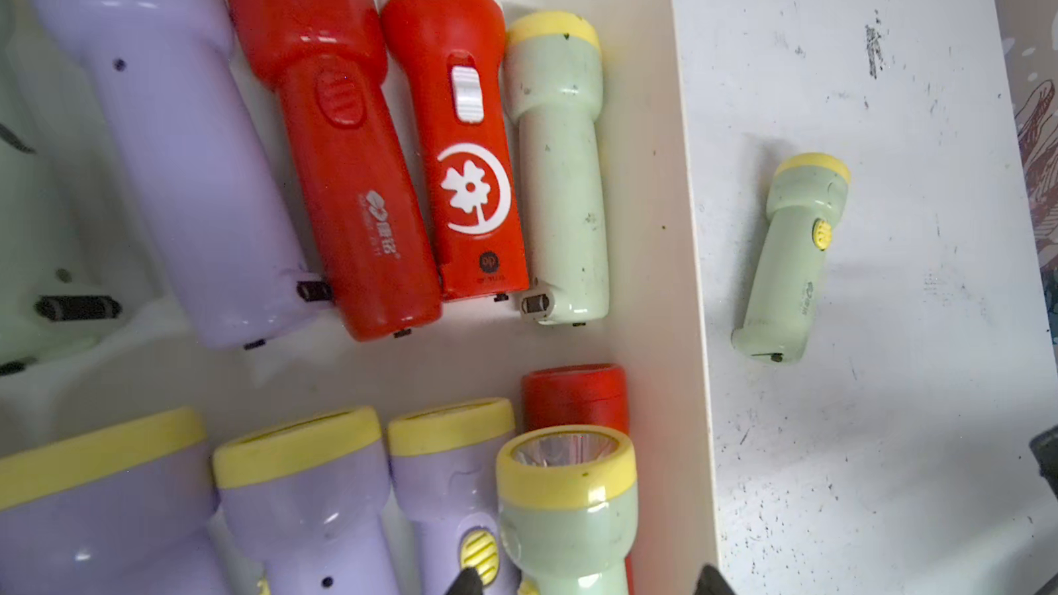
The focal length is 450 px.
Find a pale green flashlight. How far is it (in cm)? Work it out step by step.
Location: (811, 180)
Edges: (762, 360), (819, 153)
Apparent size = √((819 − 762)² + (360 − 153)²) = 215 px
Actual size ≈ 12.3 cm
Distance from the camera = focal length × actual size ÷ apparent size = 450 × 12.3 ÷ 215 = 25.7 cm
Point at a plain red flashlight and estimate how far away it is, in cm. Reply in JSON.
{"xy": [304, 12], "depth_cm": 14.1}
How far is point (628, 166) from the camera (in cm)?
19.3
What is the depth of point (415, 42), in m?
0.16
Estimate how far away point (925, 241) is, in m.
0.40
